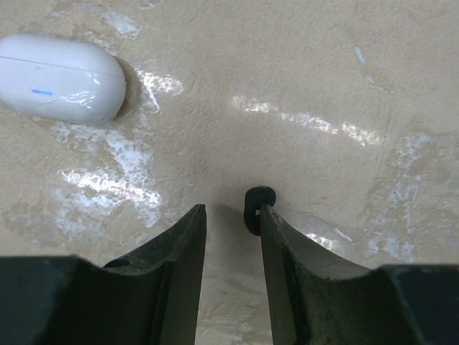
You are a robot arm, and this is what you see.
sideways offset the plastic-wrapped lid at (46, 50) vs gripper
In cm, please. Spell it out. nine centimetres left
Along the direction of approach, how far does the plastic-wrapped lid at (46, 50) lie ahead of the tips? In cm, please. Spell it out. five centimetres
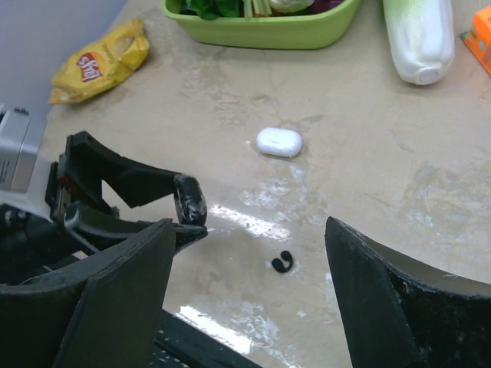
sideways offset the glossy black earbud at (278, 266) vs gripper
In cm, please. Spell it out. three centimetres right
Along the direction of approach, how far does the glossy black earbud at (278, 266) lie ahead of the tips? In cm, please. Spell it out. eight centimetres
